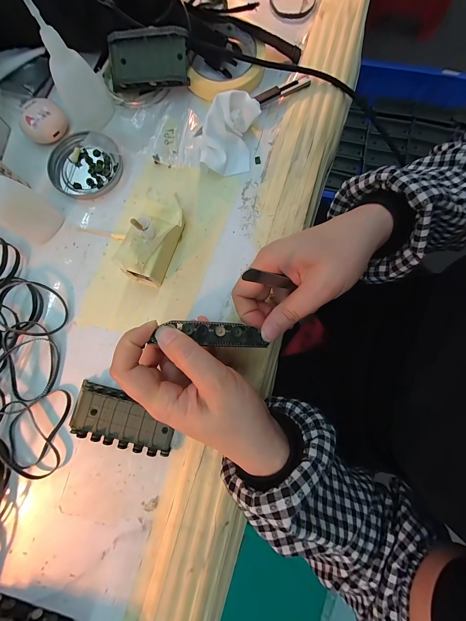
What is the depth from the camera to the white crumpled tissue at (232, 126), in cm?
26.2
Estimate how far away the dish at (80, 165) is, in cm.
27.7
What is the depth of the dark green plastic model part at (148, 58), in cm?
27.0
